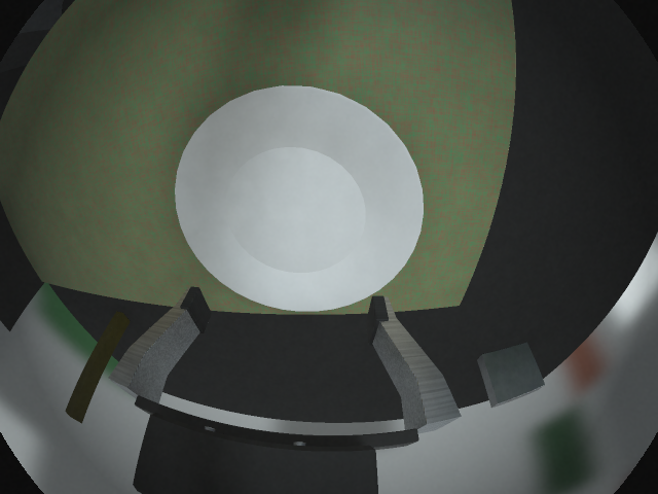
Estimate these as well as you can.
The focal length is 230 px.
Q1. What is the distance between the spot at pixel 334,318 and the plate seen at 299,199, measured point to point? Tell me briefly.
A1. roughly 51.8 inches

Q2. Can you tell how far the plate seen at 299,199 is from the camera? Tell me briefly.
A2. 8.4 inches from the camera.

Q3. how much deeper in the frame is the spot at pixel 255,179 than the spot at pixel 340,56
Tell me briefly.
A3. About 2.4 inches.

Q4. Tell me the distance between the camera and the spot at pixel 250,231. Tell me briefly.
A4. Roughly 9.3 inches.

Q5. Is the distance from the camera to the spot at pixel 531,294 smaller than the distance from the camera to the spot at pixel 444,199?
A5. no

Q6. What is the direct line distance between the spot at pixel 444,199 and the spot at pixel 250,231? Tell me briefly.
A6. 7.9 inches or so.

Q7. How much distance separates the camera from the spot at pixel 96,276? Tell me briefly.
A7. Estimated at 12.4 inches.

